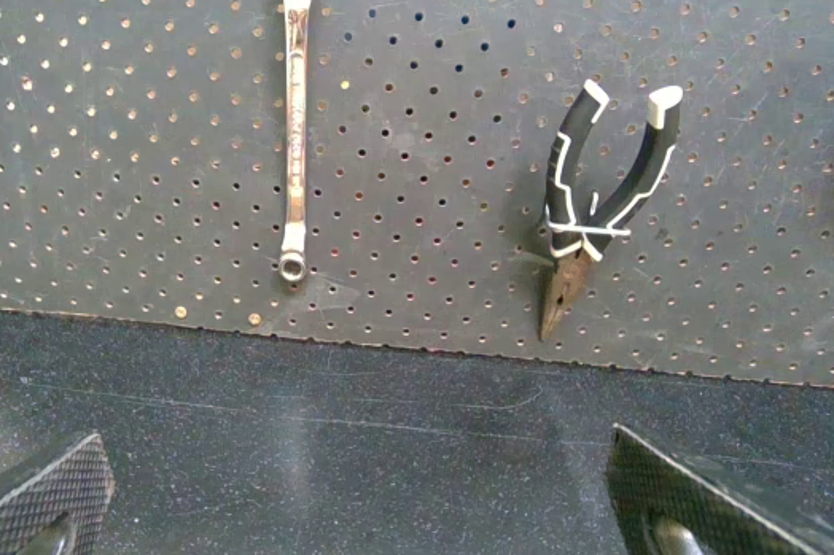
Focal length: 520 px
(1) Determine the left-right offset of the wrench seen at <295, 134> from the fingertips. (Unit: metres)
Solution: 0.045 to the left
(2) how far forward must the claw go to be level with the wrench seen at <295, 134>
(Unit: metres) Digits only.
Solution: 0.237
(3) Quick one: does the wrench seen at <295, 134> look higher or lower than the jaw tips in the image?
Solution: higher
